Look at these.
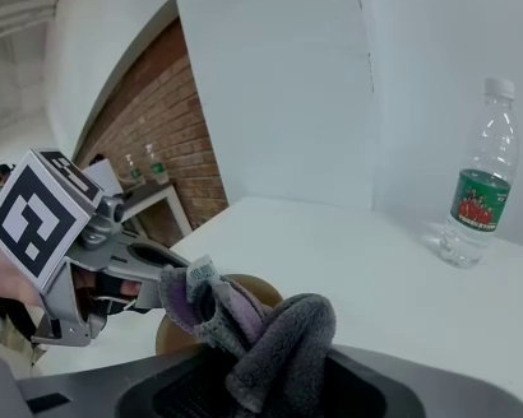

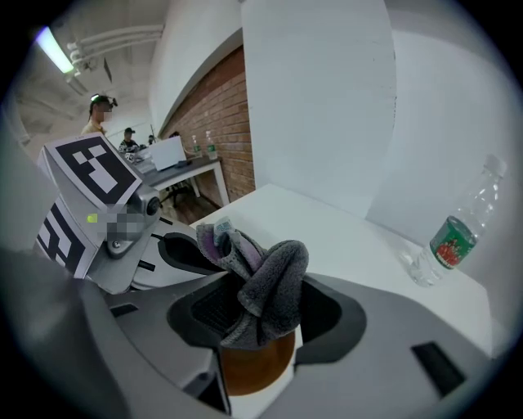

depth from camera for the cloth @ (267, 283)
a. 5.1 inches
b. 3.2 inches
b.

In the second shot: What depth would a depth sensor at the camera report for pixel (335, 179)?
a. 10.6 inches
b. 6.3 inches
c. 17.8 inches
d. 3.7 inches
a.

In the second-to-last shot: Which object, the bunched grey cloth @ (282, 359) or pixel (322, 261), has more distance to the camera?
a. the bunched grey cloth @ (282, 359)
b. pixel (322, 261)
b.

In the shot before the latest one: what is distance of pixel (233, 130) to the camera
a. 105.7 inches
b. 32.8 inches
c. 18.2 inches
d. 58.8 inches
c.

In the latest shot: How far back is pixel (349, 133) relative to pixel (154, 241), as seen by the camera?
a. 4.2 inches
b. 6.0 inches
a.

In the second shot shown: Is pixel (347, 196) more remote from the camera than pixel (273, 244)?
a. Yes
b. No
a.

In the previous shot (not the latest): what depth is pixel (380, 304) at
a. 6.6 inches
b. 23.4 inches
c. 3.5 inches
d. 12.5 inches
a.

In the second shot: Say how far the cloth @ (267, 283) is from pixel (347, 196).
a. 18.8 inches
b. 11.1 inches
b.

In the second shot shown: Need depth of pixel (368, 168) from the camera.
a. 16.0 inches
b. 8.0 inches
b.

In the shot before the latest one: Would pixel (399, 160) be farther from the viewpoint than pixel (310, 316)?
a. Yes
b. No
a.

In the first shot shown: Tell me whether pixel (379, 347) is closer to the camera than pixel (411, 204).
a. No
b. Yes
b.

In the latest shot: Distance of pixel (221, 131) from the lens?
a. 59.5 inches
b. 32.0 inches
b.

